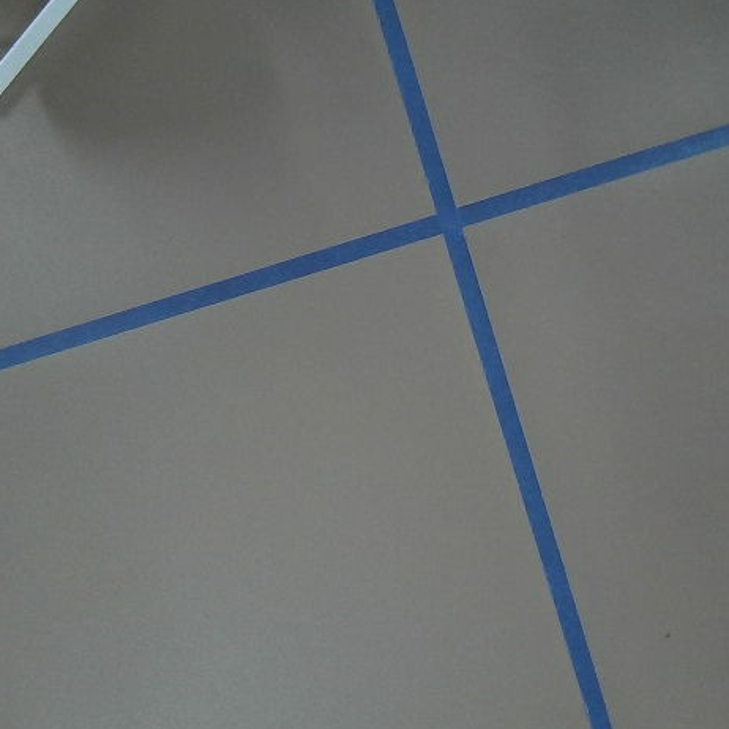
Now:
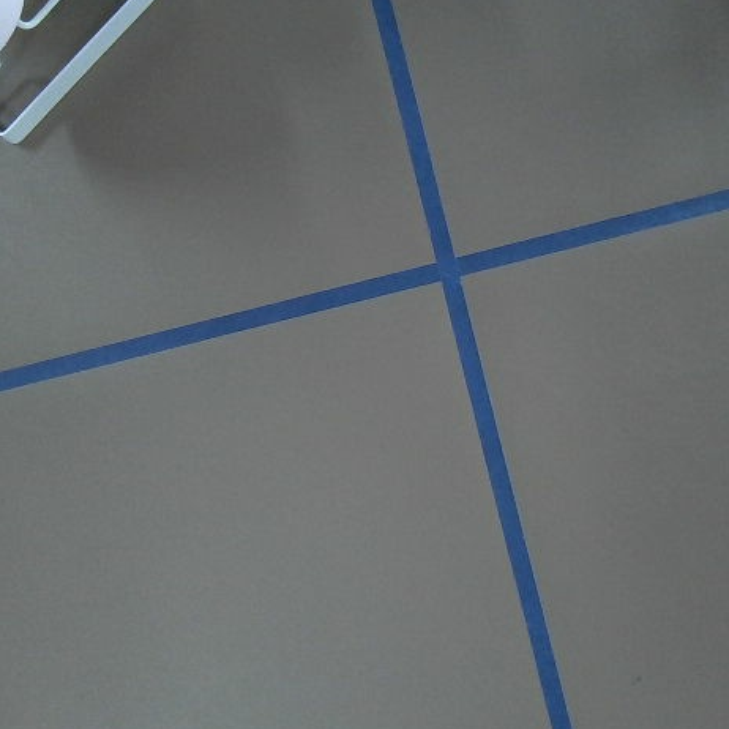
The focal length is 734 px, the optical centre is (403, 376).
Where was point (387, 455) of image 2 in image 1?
[396, 419]
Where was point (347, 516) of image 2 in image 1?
[358, 485]
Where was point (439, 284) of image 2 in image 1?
[441, 237]
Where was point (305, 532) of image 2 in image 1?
[315, 504]
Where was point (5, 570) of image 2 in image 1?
[4, 560]
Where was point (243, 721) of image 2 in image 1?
[262, 702]
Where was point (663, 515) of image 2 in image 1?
[686, 466]
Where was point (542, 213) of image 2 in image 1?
[545, 156]
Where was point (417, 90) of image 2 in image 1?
[407, 31]
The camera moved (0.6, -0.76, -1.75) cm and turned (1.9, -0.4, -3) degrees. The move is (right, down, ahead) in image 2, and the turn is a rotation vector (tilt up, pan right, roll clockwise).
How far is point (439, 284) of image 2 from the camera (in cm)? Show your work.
Same point in image 1: (441, 237)
Lens distortion: small
Corrected for the turn = (441, 237) rotated by (-1.9, 0.4, 3) degrees = (452, 264)
Shift in y = 264 − 284 = -20 px
Pixels from centre = 264 − 376 = -112 px
Depth = (focal length × move down − pixels from centre × move ahead) / shift = (734 × (-0.76) − (-112) × (-1.75)) / (-20) = (-557.84 − 196) / (-20) = -753.84 / (-20) = 37.7 cm
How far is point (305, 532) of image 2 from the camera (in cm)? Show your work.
Same point in image 1: (315, 504)
Lens distortion: small
Corrected for the turn = (315, 504) rotated by (-1.9, 0.4, 3) degrees = (312, 524)
Shift in y = 524 − 532 = -8 px, too small to triangulate
Estimated depth ≈ 38.0 cm
